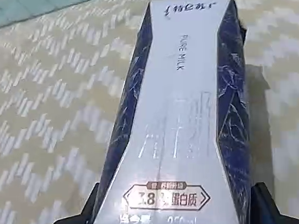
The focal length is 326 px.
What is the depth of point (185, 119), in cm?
10.8
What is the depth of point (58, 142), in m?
0.195
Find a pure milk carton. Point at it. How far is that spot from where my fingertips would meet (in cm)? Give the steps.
Where the fingertips would meet: at (181, 205), depth ≈ 12.9 cm
Pure milk carton: at (180, 141), depth ≈ 10.3 cm
Forward = object depth - fingertip depth = 10.3 - 12.9 = -2.6 cm
Right of the fingertips ≈ -0.1 cm
Down from the fingertips ≈ -2.9 cm
Total distance = √(forward² + right² + down²) = √((-2.6)² + (-0.1)² + (-2.9)²) = 3.9 cm
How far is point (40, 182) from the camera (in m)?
0.177
